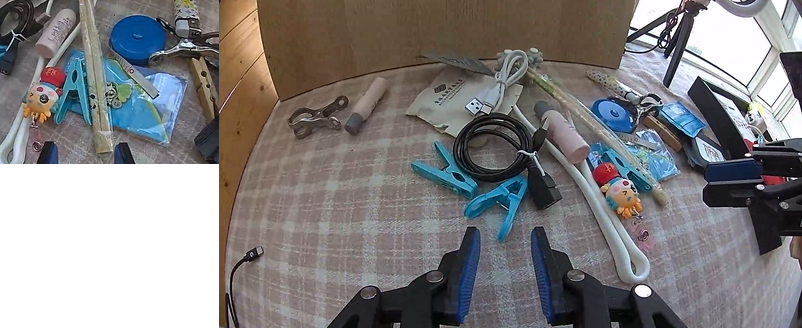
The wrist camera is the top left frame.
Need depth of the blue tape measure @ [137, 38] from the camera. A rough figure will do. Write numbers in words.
one hundred ninety-three millimetres
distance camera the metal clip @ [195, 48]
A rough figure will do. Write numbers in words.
one hundred seventy-five millimetres
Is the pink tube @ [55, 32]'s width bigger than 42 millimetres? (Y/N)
N
